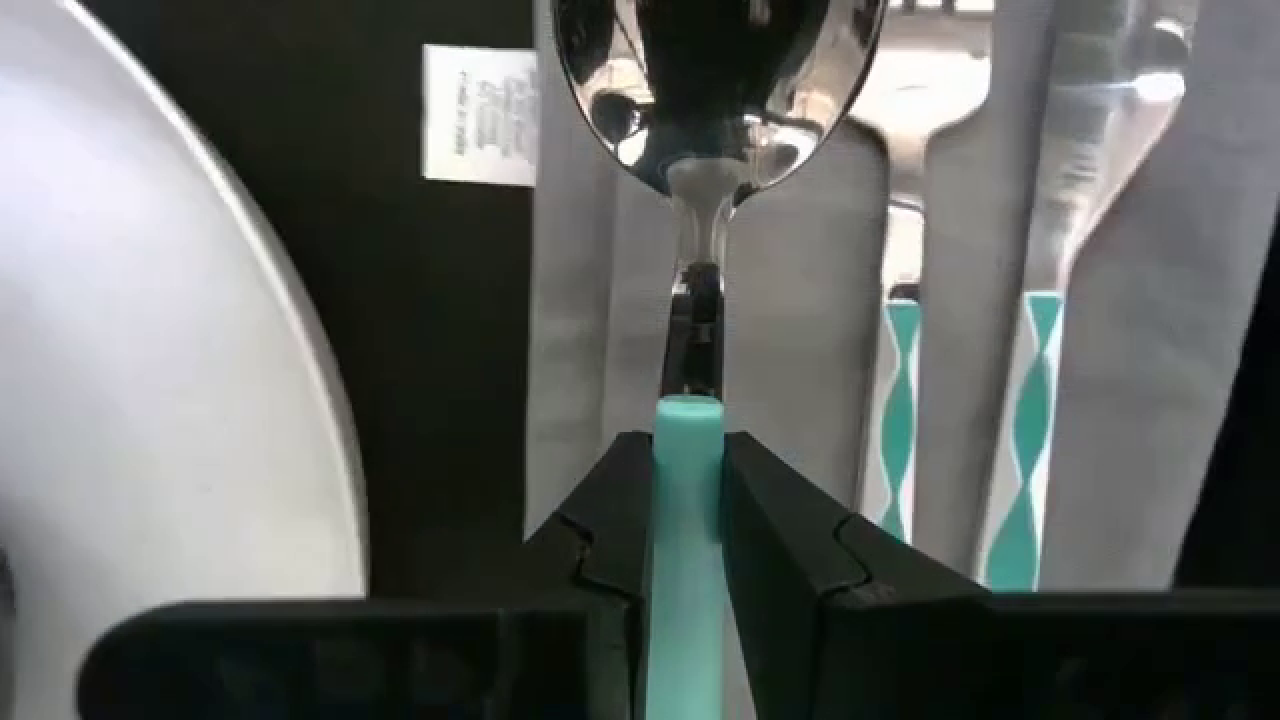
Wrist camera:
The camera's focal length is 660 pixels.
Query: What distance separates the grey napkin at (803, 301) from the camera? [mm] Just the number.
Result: 121
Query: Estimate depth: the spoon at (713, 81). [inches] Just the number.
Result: 3.7
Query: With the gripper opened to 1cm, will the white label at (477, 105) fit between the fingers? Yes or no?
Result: no
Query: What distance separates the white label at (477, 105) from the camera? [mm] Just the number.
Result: 127
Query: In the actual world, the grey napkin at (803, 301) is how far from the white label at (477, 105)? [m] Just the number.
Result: 0.073
